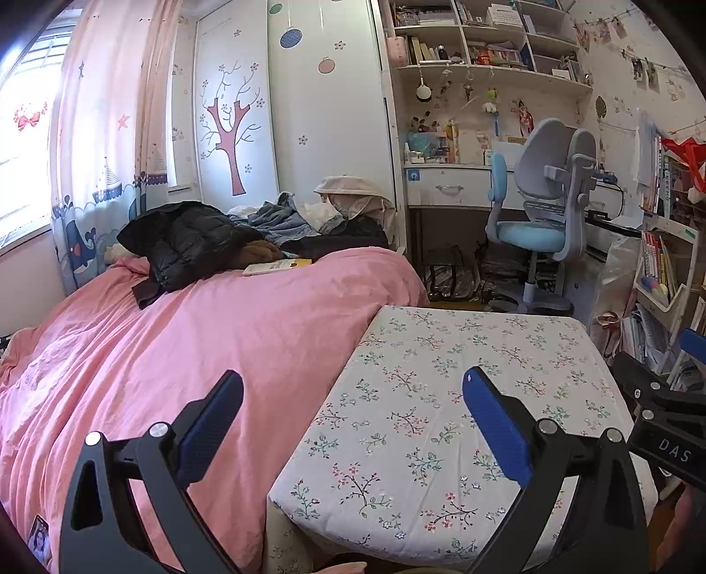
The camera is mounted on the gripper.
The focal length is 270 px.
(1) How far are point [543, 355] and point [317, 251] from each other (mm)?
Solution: 793 millimeters
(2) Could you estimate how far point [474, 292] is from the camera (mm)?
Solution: 1489 millimeters
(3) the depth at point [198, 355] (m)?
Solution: 0.413 meters
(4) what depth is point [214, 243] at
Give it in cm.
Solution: 83.3 centimeters
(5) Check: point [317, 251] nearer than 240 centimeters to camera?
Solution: yes
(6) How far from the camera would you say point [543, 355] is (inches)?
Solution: 15.8 inches
